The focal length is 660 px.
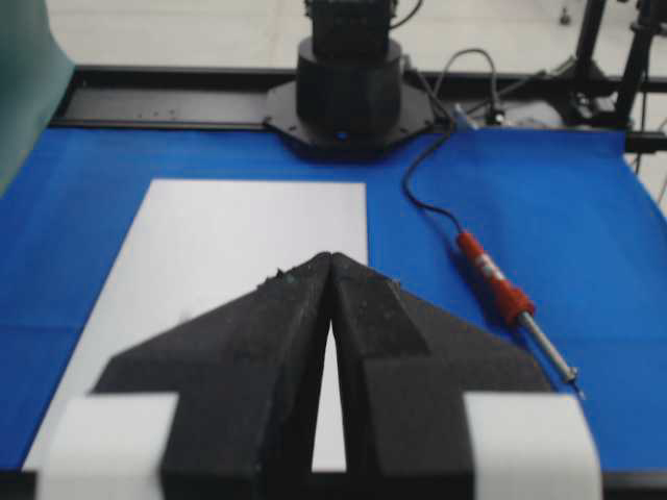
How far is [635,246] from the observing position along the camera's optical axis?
1.984ft

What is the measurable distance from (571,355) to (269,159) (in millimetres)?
380

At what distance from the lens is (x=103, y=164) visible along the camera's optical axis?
0.710 meters

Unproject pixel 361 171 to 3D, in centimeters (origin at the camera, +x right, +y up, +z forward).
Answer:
(4.2, 7.9, 70.4)

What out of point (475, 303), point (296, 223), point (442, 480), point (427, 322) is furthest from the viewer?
point (296, 223)

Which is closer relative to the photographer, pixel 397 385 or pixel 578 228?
pixel 397 385

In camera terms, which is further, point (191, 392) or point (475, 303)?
point (475, 303)

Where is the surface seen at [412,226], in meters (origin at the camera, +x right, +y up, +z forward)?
(0.084, 0.018, 0.617)

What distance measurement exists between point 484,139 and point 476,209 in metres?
0.150

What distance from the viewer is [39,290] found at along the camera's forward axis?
530 millimetres

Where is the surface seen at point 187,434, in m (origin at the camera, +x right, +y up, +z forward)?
(-0.013, -0.019, 0.066)

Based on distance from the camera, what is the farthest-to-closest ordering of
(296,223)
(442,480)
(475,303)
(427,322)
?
(296,223) → (475,303) → (427,322) → (442,480)

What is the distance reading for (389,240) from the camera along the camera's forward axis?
598mm

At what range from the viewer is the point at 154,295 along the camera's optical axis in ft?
1.720

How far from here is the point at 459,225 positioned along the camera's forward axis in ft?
1.951

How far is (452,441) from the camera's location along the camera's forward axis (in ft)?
0.217

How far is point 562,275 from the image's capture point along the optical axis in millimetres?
565

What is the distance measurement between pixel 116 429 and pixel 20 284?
52.0 cm

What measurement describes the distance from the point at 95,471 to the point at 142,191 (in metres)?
0.624

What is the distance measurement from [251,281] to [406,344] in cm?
45.5

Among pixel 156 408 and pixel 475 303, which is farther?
pixel 475 303

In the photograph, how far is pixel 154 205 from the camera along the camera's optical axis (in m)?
0.635
